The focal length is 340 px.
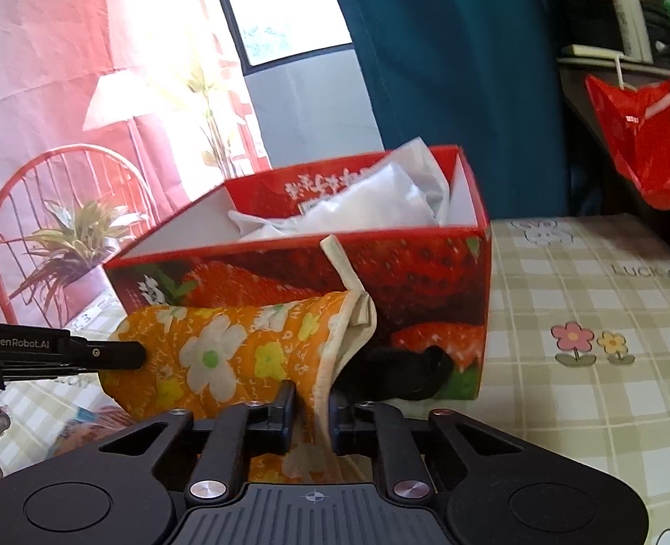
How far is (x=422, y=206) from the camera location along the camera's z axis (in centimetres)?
26.5

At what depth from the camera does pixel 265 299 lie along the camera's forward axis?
0.22 metres

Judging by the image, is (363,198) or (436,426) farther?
(363,198)

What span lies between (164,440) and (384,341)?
0.529 feet

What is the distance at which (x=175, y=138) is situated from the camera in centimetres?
74.7

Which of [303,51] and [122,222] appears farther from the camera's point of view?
[303,51]

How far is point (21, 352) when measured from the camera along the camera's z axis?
0.12m

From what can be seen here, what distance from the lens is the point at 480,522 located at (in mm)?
42

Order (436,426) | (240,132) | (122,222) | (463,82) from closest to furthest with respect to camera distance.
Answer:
(436,426)
(463,82)
(122,222)
(240,132)

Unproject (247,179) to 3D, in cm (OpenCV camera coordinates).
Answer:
(-11.2, -12.4, 43.2)

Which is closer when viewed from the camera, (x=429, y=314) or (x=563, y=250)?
(x=429, y=314)

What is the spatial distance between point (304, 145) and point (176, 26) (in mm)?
1348

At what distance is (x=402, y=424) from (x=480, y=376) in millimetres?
152

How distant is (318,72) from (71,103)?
1.63 m

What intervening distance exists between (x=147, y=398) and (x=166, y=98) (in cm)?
78.7

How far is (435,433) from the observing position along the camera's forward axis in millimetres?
77

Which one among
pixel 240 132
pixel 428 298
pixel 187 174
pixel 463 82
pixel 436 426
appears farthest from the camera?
pixel 240 132

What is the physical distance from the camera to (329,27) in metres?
1.74

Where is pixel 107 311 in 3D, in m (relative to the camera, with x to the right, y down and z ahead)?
(-0.372, 0.056, 0.476)

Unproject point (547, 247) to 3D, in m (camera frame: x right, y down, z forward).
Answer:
(0.268, -0.038, 0.375)

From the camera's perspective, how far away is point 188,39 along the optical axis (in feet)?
2.44

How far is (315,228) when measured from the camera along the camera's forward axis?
31.5 cm

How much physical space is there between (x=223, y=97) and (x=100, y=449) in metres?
1.05
